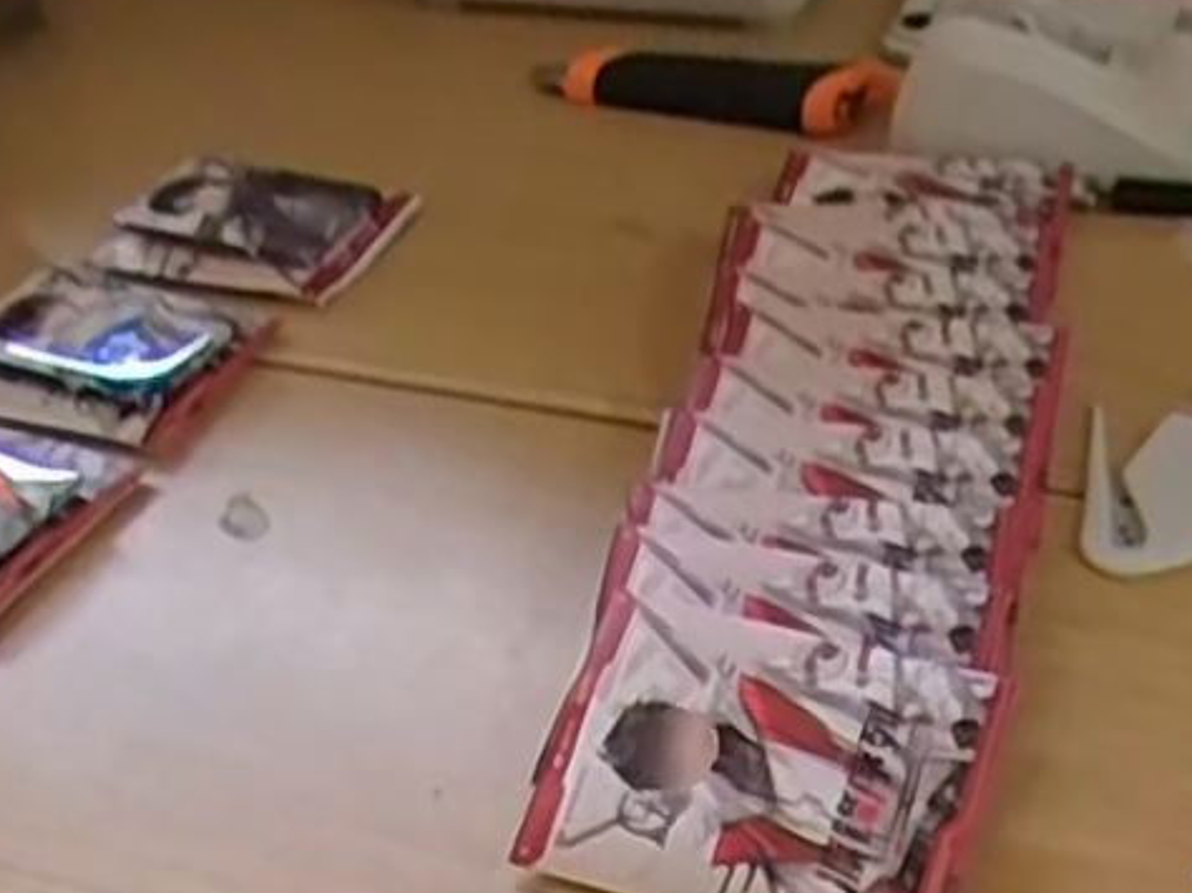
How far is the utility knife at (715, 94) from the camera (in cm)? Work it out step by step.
Opposite edges: (534, 83), (895, 99)
Physical span parallel to the image plane ~ 14.2 cm
Span in pixels = sqrt((895 - 534)**2 + (99 - 83)**2) = 361 px
Focal length ~ 1600 px
Distance from the camera = focal length * physical span / span in pixels = 1600 * 14.2 / 361 = 62.9 cm
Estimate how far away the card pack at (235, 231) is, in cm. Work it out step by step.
Opposite edges: (117, 212), (386, 248)
Physical span parallel to the image plane ~ 9.9 cm
Span in pixels = sqrt((386 - 117)**2 + (248 - 212)**2) = 271 px
Distance from the camera = focal length * physical span / span in pixels = 1600 * 9.9 / 271 = 58.5 cm
